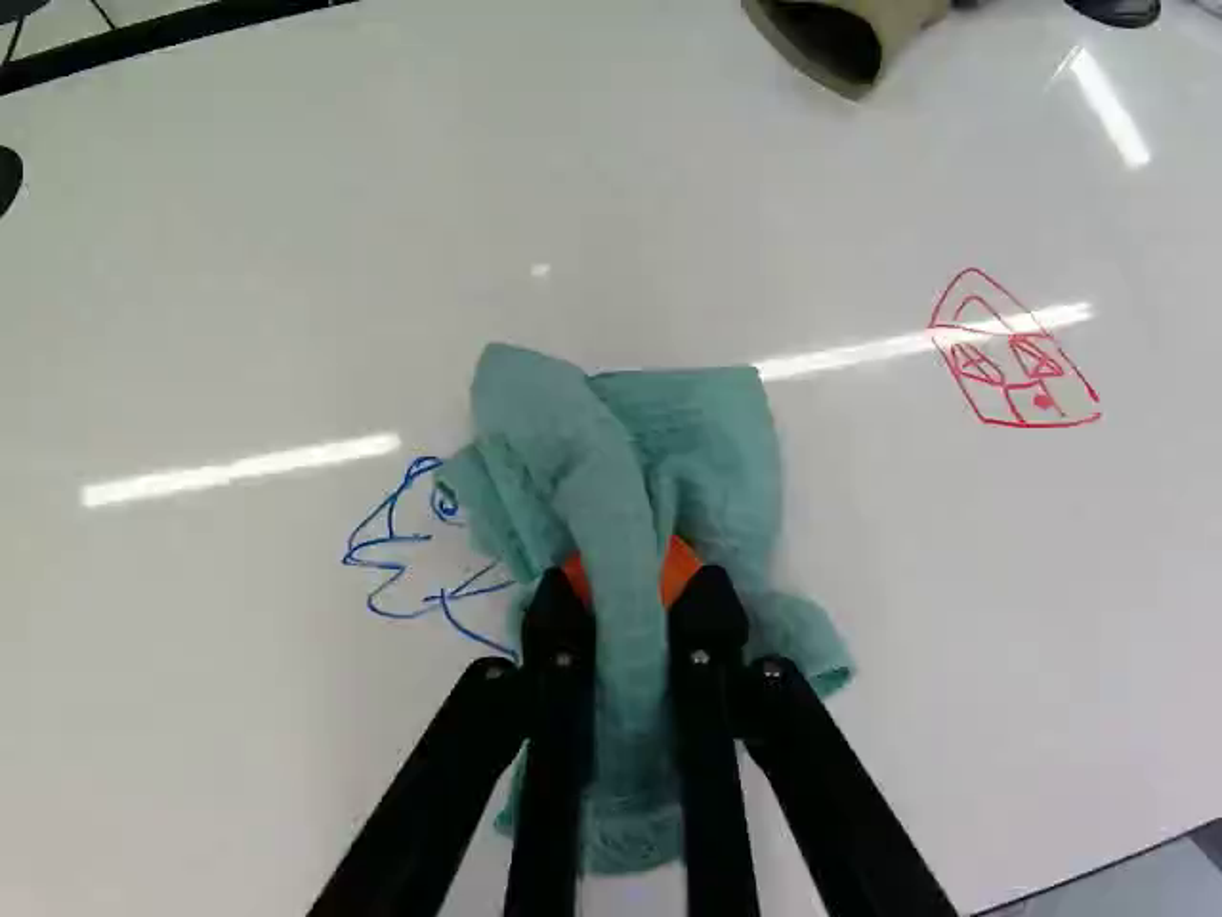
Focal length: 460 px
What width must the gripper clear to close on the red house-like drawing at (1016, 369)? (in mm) About 94 millimeters
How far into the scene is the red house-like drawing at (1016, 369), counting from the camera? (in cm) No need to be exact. About 24 centimeters
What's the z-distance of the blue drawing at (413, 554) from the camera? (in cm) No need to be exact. About 22 centimeters
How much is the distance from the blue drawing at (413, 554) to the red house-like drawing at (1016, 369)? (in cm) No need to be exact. About 32 centimeters
